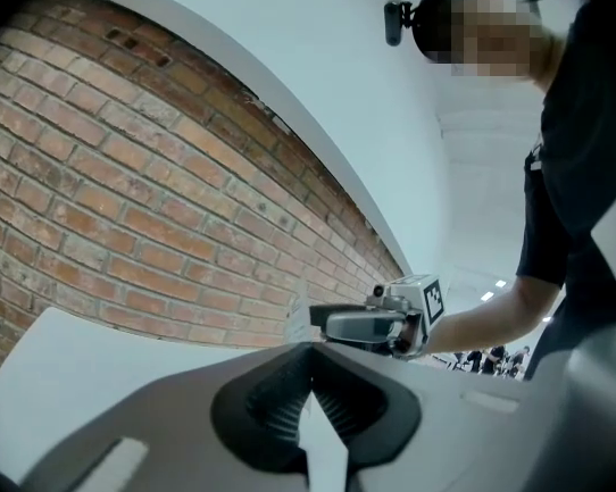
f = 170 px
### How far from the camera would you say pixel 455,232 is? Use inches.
92.6 inches

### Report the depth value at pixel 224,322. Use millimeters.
455 millimeters

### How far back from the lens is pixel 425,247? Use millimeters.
1307 millimeters

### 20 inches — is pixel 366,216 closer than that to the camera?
nope

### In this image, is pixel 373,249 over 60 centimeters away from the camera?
yep

